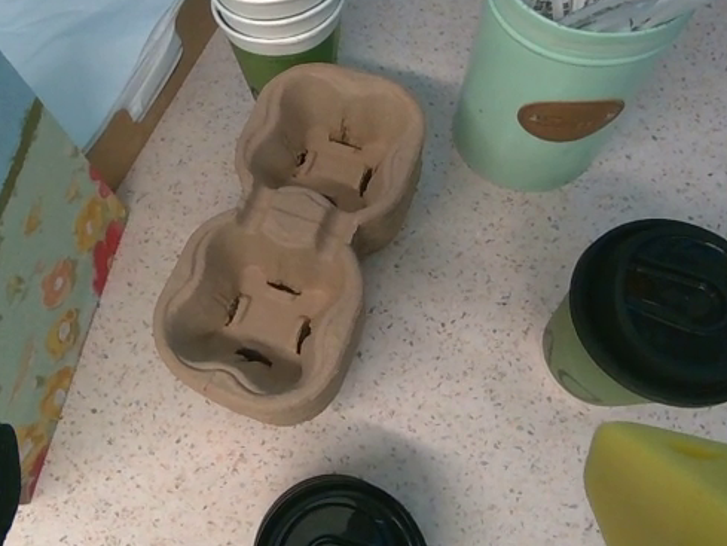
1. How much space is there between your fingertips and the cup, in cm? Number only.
22.8
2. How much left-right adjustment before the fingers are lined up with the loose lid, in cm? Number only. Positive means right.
+2.5
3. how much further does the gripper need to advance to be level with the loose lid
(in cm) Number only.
13.4
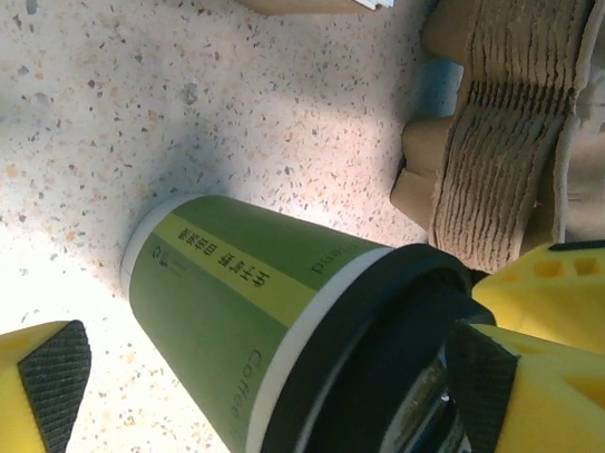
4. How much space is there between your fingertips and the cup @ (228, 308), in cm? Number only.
3.0
